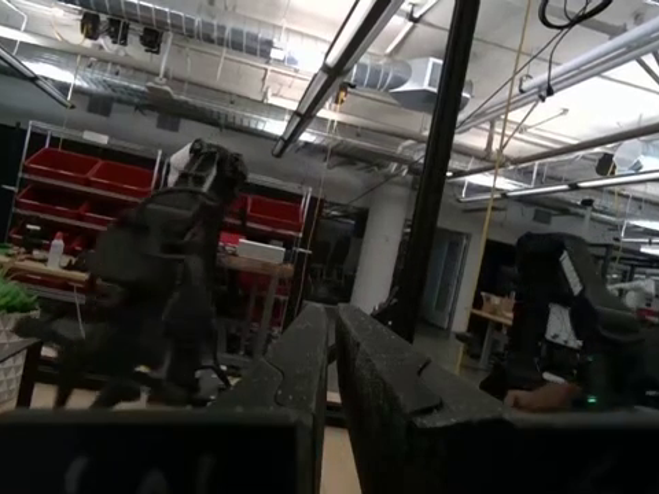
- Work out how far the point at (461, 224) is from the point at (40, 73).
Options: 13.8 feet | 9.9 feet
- 13.8 feet
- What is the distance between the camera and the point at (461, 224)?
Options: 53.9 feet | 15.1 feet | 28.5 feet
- 15.1 feet
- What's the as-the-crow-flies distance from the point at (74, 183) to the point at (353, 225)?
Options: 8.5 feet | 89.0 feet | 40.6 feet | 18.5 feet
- 8.5 feet
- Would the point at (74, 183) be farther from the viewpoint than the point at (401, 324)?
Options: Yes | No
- Yes
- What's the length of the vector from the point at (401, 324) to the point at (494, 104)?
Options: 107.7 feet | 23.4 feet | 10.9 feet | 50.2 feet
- 10.9 feet
